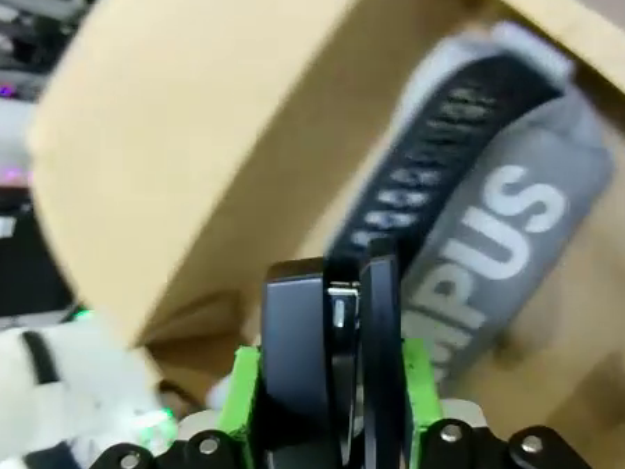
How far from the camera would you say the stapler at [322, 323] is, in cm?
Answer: The stapler at [322, 323] sits about 13.3 cm away.
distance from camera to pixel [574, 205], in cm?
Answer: 18.2 cm or so.
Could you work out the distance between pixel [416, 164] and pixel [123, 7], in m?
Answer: Around 0.214 m, point to point.
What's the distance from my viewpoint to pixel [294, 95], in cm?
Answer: Roughly 19.1 cm.
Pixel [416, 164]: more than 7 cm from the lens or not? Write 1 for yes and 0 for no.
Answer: 1
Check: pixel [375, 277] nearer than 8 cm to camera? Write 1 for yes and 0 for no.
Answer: 0
